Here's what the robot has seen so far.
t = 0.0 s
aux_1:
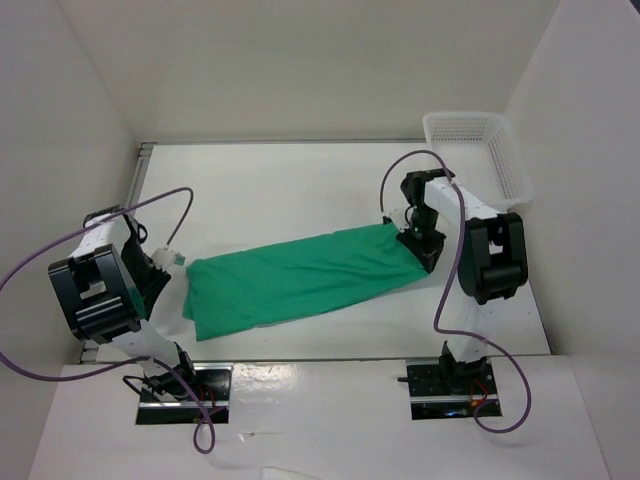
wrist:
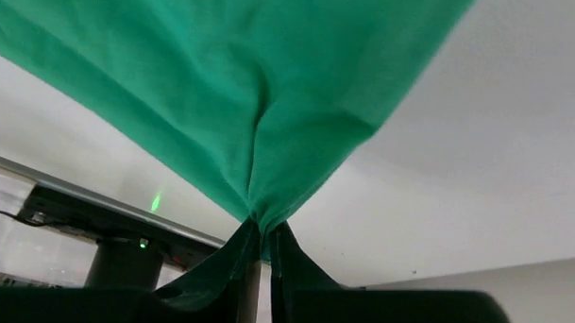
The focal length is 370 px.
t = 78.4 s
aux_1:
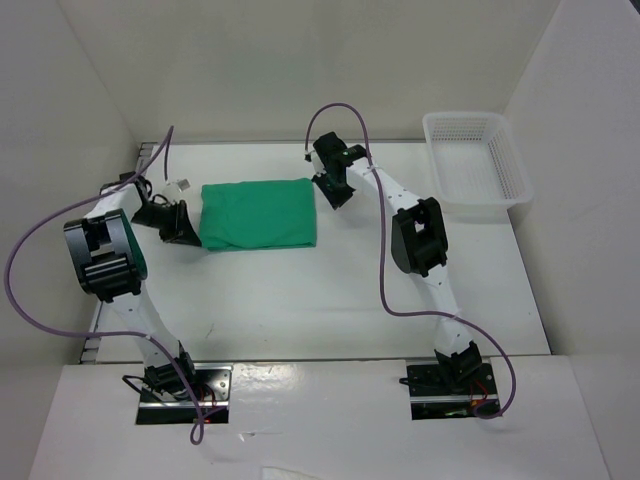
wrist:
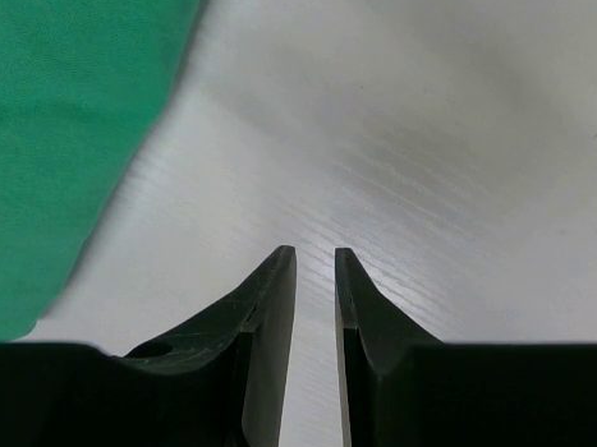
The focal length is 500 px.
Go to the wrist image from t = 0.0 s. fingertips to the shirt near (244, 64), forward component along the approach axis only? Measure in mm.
48 mm

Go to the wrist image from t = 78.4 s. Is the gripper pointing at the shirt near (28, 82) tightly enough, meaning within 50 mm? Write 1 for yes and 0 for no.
0

